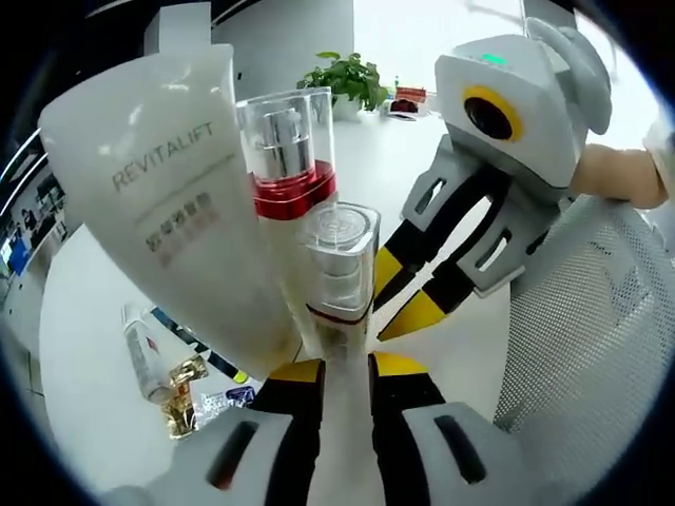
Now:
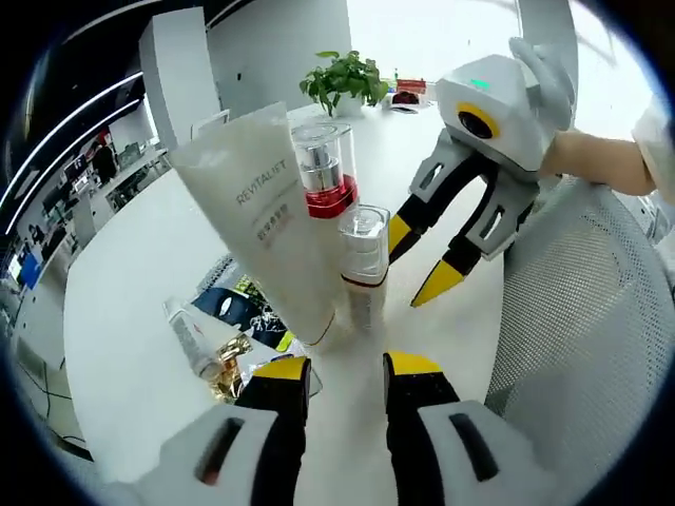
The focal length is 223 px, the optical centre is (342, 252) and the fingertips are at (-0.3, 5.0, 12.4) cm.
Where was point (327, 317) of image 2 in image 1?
[289, 351]
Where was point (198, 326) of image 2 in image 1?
[153, 340]
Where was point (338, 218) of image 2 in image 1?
[301, 221]
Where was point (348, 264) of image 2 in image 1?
[316, 291]
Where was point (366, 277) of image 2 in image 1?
[340, 311]
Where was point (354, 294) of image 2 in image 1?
[325, 329]
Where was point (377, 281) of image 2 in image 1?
[354, 318]
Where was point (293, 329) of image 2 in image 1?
[239, 365]
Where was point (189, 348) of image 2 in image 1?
[139, 366]
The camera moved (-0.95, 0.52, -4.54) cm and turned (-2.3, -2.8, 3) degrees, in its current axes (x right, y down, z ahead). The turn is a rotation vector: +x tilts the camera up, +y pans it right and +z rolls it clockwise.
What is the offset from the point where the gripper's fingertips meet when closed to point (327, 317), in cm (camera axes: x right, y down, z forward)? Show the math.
In image 1: (289, 351)
Lens distortion: too large to triangulate
Depth by eye ≈ 16.5 cm
Right of the camera ≈ -1.2 cm
Down from the camera ≈ 5.0 cm
From the fingertips = (right, down, depth) - fingertips = (-1.2, 5.0, 16.5) - (-0.3, 5.0, 12.4) = (-0.9, 0.0, 4.1) cm
If I closed now, would that point be between the fingertips? no
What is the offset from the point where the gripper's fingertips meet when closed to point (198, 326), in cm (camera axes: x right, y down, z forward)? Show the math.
In image 1: (153, 340)
Lens distortion: too large to triangulate
Depth by eye ≈ 21.1 cm
Right of the camera ≈ -16.9 cm
Down from the camera ≈ 8.6 cm
From the fingertips = (right, down, depth) - fingertips = (-16.9, 8.6, 21.1) - (-0.3, 5.0, 12.4) = (-16.6, 3.6, 8.7) cm
If I closed now, would that point be between the fingertips? no
